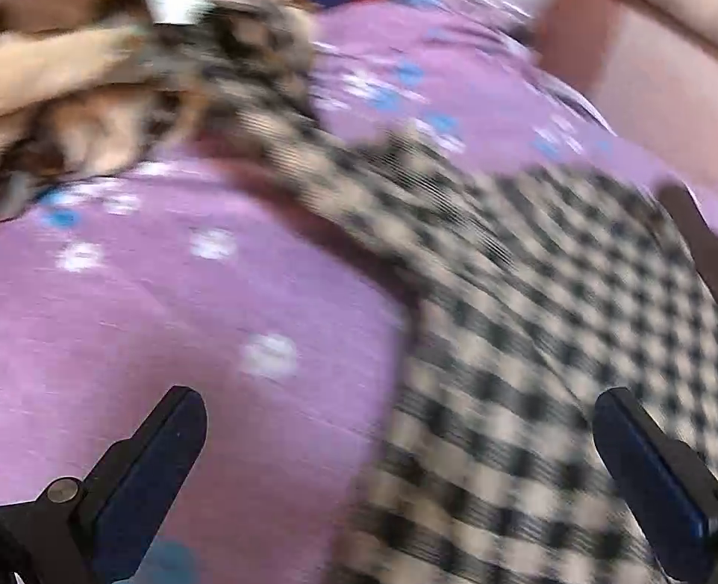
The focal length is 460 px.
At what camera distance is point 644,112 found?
0.464m

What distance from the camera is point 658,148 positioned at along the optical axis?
477 millimetres

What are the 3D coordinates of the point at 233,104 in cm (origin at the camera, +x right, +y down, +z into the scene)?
(-6.6, -9.4, 21.5)

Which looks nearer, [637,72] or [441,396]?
[441,396]

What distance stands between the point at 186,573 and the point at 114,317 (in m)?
0.125

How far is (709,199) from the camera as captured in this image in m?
0.420

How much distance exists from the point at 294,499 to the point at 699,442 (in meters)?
0.233

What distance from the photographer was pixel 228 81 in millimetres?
219

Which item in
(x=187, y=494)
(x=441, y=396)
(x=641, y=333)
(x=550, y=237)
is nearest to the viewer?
(x=187, y=494)

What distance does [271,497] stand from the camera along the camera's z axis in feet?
0.554

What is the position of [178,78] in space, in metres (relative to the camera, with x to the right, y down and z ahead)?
(-0.122, -0.137, 0.263)

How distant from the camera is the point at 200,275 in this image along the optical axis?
0.233 m

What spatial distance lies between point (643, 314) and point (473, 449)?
17.5cm

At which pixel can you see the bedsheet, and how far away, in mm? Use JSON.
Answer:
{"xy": [142, 319], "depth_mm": 209}

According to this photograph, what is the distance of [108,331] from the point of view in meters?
0.200

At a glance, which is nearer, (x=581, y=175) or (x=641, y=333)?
(x=641, y=333)

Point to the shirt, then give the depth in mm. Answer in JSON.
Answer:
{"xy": [516, 393], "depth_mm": 204}

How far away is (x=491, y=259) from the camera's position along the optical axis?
0.875 ft

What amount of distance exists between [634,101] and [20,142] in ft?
2.042
